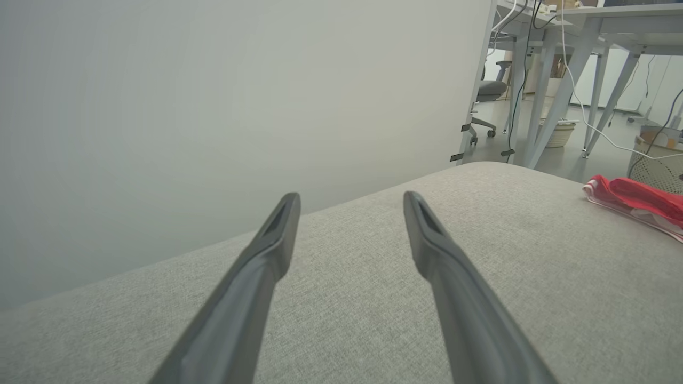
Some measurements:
<question>Guess how far the point at column 540, row 263 is from the lens. Report lengths in cm. Answer in a sentence.</question>
<answer>The estimated depth of the point at column 540, row 263 from the camera is 23.9 cm.</answer>
<question>Give me the depth of the point at column 379, row 104. Report lengths in cm. Answer in a sentence.</question>
<answer>The point at column 379, row 104 appears at a camera distance of 54.0 cm.</answer>
<question>Depth to the point at column 463, row 31, please. Report lengths in cm. Answer in a sentence.</question>
<answer>The distance between the camera and the point at column 463, row 31 comes out to 60.5 cm.</answer>
<question>Give me the depth of the point at column 486, row 188. Report lengths in cm. Answer in a sentence.</question>
<answer>The z-distance from the camera to the point at column 486, row 188 is 41.1 cm.</answer>
<question>Are the camera and the point at column 93, row 14 more than 20 cm apart?</question>
<answer>Yep</answer>
<question>Find the depth of the point at column 77, row 84. Report lengths in cm. Answer in a sentence.</question>
<answer>The range from the camera to the point at column 77, row 84 is 26.7 cm.</answer>
